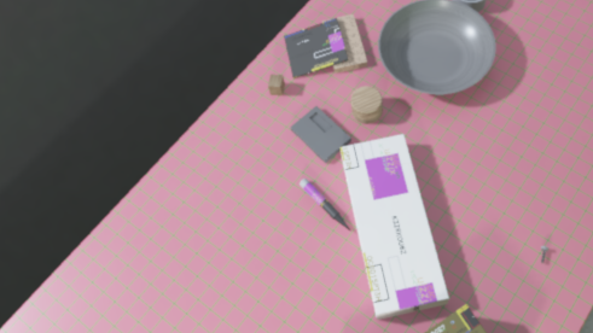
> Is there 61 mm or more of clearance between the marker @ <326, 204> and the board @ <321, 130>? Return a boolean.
False
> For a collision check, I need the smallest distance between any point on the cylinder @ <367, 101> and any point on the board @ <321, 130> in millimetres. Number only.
28
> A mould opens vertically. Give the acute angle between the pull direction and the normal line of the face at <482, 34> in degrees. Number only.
49
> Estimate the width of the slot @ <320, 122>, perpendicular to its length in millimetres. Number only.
14
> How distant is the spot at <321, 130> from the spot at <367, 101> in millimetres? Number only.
78
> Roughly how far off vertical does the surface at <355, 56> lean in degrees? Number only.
90
